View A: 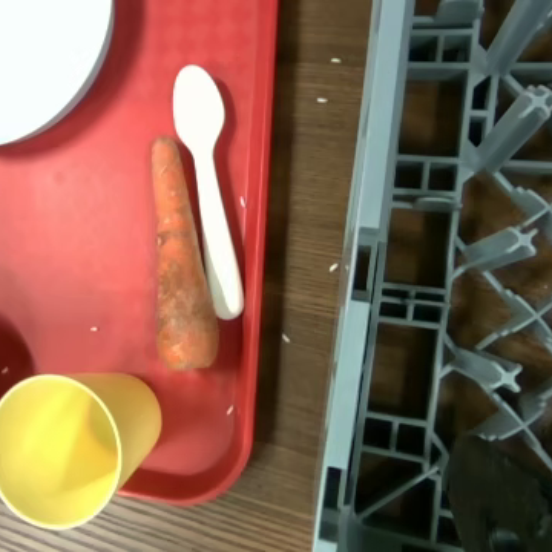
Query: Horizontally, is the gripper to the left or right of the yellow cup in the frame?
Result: Right
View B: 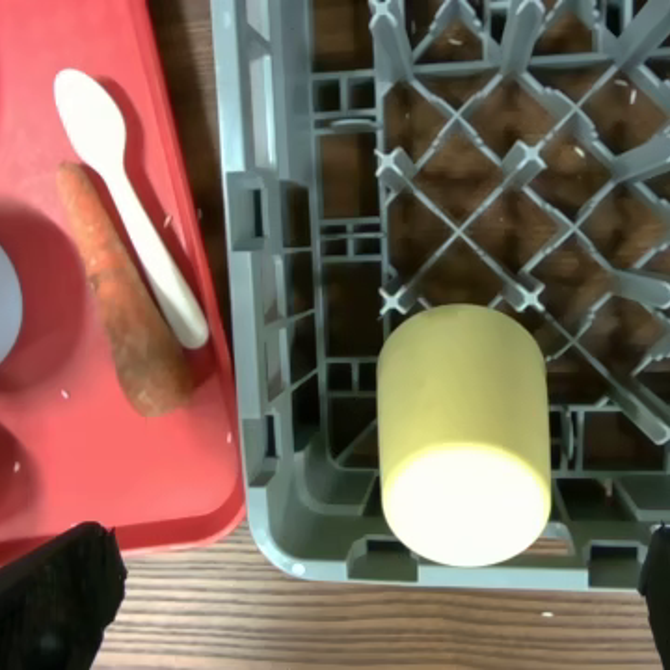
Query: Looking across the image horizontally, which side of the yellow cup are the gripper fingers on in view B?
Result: Left
